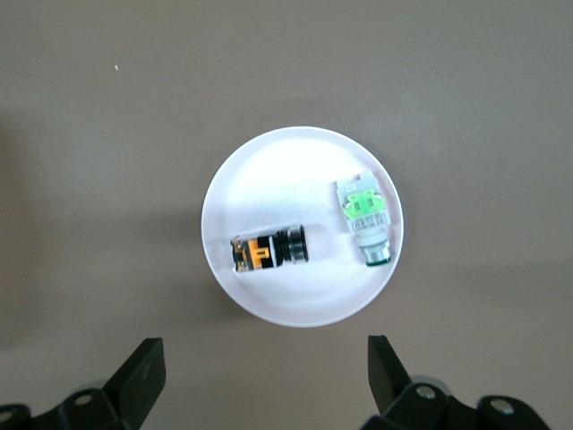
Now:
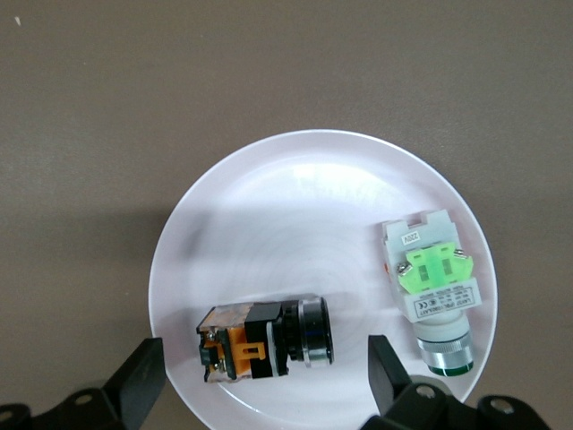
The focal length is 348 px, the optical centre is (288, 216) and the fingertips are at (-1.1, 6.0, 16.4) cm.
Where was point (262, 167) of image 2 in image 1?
[263, 151]
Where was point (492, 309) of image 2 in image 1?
[401, 229]
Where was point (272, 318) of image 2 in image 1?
[272, 234]
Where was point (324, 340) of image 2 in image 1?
[302, 247]
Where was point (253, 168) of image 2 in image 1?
[258, 152]
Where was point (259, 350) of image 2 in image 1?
[265, 252]
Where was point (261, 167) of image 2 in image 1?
[262, 150]
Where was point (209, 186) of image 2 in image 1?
[232, 164]
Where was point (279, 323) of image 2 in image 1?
[276, 237]
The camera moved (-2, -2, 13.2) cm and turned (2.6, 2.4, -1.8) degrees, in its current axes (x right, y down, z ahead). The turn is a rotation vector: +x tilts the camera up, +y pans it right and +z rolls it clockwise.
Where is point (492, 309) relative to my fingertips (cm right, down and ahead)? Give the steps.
Match in image 1: (401, 229)
Lens distortion: small
Without the rotation = (401, 229) rotated by (-2.6, -2.4, 1.8) degrees = (385, 248)
Shift in x = 385 - 492 = -107 px
Pixels from centre = 385 - 288 = 97 px
Depth = (focal length * move right - pixels from centre * move ahead) / shift = (348 * (-2) - 97 * 13.2) / (-107) = (-696 - 1280.4) / (-107) = -1976.4 / (-107) = 18.5 cm
Right of the camera: about 11.0 cm
Down from the camera: about 5.0 cm
From the fingertips = (right, down, depth) - fingertips = (11.0, 5.0, 18.5) - (-1.1, 6.0, 16.4) = (12.1, -1.0, 2.1) cm
Between the fingers? no
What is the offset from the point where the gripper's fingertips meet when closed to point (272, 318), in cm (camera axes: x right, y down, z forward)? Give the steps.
Match in image 1: (272, 234)
Lens distortion: small
Without the rotation = (272, 234) rotated by (-2.6, -2.4, 1.8) degrees = (256, 249)
Shift in y = 249 - 318 = -69 px
Pixels from centre = 249 - 216 = 33 px
Depth = (focal length * move down - pixels from centre * move ahead) / shift = (348 * (-2) - 33 * 13.2) / (-69) = (-696 - 435.6) / (-69) = -1131.6 / (-69) = 16.4 cm
Right of the camera = (x - centre x) * depth / focal length = (272 - 288) * 16.4 / 348 = -0.8 cm
Down from the camera = (y - centre y) * depth / focal length = (318 - 216) * 16.4 / 348 = 4.8 cm
From the fingertips = (right, down, depth) - fingertips = (-0.8, 4.8, 16.4) - (-1.1, 6.0, 16.4) = (0.3, -1.2, 0.0) cm
Between the fingers? maybe
